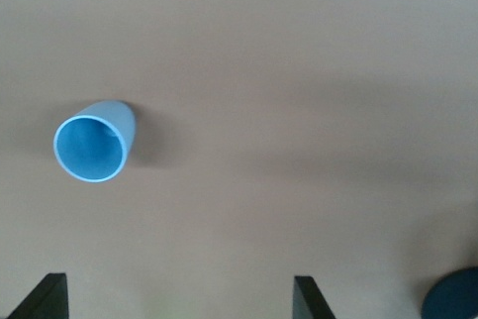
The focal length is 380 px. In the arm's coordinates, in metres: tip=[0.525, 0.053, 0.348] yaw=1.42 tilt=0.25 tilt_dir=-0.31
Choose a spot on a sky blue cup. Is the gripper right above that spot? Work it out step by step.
Sky blue cup: pixel (93, 141)
Spot straight below the gripper: (208, 94)
Gap right in the picture ≈ -0.143 m
Gap up in the picture ≈ -0.049 m
Picture right, in the arm's axes = (cos(yaw), sin(yaw)) = (cos(1.42), sin(1.42)) = (0.150, 0.989)
Picture up, in the arm's axes = (-sin(yaw), cos(yaw)) = (-0.989, 0.150)
Move = gap right × picture right + gap up × picture up = -0.143 × (0.150, 0.989) + (-0.049) × (-0.989, 0.150) = (0.027, -0.149) m
New position = tip + move = (0.525, 0.053) + (0.027, -0.149) = (0.552, -0.096) m
Distance to move = √(0.027² + (-0.149)²) = 0.151 m
Lined up (within 0.02 m)? 0.151 ≥ 0.02, so no
